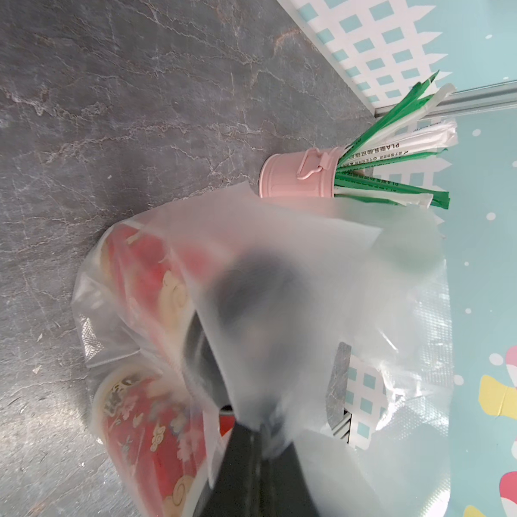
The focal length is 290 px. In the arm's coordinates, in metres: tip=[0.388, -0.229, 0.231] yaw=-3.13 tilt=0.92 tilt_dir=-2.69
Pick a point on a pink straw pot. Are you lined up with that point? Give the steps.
Pink straw pot: at (296, 175)
Where the gripper would land if lowered vertically: (52, 296)
Error right in the image ≈ 0.244 m
Error up in the image ≈ 0.106 m
Image right, in the arm's axes = (cos(yaw), sin(yaw)) = (cos(-3.13), sin(-3.13)) = (-1.000, -0.012)
Image up, in the arm's axes = (-sin(yaw), cos(yaw)) = (0.012, -1.000)
Move = error right × image right + error up × image up = 0.244 × (-1.000, -0.012) + 0.106 × (0.012, -1.000) = (-0.243, -0.109) m
Goal = tip + move = (0.388, -0.229) + (-0.243, -0.109) = (0.145, -0.338) m
Distance to move = √((-0.243)² + (-0.109)²) = 0.266 m
Lined up (within 0.02 m)? 0.266 ≥ 0.02, so no
